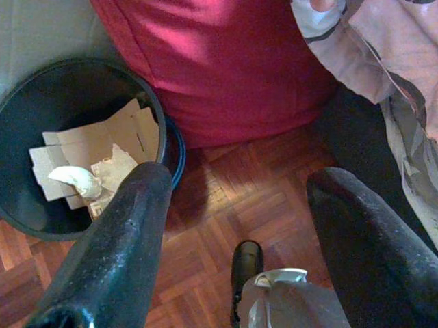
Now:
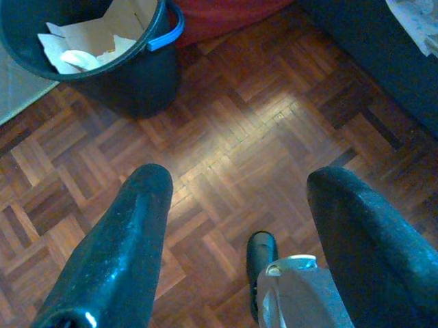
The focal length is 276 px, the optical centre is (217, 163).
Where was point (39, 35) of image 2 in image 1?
[31, 150]
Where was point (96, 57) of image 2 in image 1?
[90, 168]
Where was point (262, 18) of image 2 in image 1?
[275, 135]
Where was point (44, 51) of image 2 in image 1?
[33, 169]
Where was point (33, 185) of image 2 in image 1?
[7, 270]
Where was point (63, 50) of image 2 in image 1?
[54, 165]
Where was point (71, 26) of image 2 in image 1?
[70, 131]
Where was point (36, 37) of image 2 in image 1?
[27, 152]
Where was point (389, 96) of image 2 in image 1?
hidden
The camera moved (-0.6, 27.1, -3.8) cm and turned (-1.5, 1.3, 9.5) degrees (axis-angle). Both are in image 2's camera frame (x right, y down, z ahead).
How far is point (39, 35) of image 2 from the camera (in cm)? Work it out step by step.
In image 1: (31, 150)
Lens distortion: small
With the camera's turn undone = (31, 150) rotated by (1.5, -1.3, -9.5) degrees = (22, 174)
Disparity in y = 174 - 35 = 139 px
Pixels from centre = 174 - 163 = 11 px
Depth = (focal length × move down - pixels from centre × move ahead) / disparity = (276 × 27.1 - 11 × (-3.8)) / 139 = (7479.6 - (-41.8)) / 139 = 7521.4 / 139 = 54.1 cm
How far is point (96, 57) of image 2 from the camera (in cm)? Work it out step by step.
In image 1: (90, 168)
Lens distortion: small
With the camera's turn undone = (90, 168) rotated by (1.5, -1.3, -9.5) degrees = (85, 182)
Disparity in y = 182 - 57 = 125 px
Pixels from centre = 182 - 163 = 19 px
Depth = (focal length × move down - pixels from centre × move ahead) / disparity = (276 × 27.1 - 19 × (-3.8)) / 125 = (7479.6 - (-72.2)) / 125 = 7551.8 / 125 = 60.4 cm
